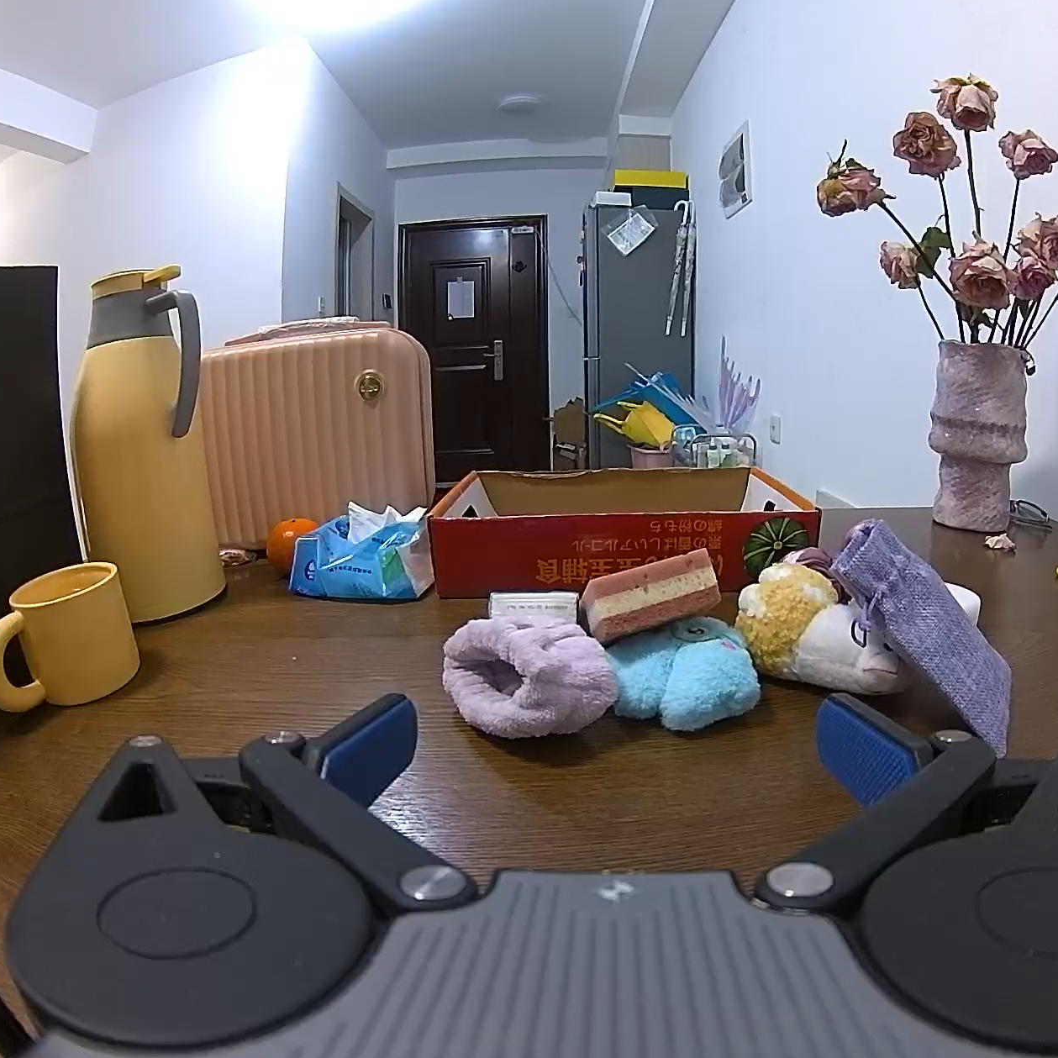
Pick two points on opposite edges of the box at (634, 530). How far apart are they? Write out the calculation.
Real size ≈ 31.9 cm
Edge pixels: (430, 535), (819, 526)
Size in the image = √((819 - 430)² + (535 - 526)²) = 389 px
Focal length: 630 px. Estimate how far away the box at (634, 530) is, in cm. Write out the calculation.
Distance from the camera = focal length × real size / size in the image = 630 × 31.9 / 389 = 51.7 cm
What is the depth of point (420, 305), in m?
4.466
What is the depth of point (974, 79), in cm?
45.9
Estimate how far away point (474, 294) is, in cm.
448.8
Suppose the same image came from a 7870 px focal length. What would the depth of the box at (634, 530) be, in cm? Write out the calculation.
Distance from the camera = focal length × real size / size in the image = 7870 × 31.9 / 389 = 645.4 cm
